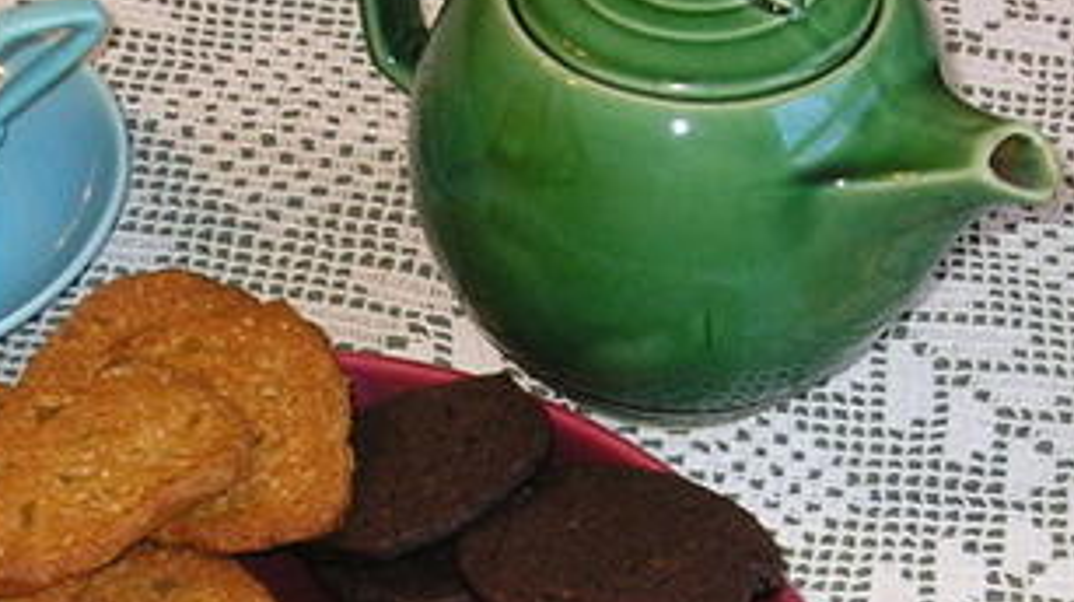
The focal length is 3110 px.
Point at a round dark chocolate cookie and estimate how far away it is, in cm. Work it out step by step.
Position in the image: (620, 558)
Edges: (460, 554), (781, 565)
Size in the image = sqrt((781 - 460)^2 + (565 - 554)^2) = 321 px
True size: about 7.9 cm
Distance = focal length * true size / size in the image = 3110 * 7.9 / 321 = 76.5 cm
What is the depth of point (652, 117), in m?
0.74
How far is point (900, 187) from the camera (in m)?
0.74
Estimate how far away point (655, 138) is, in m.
0.74
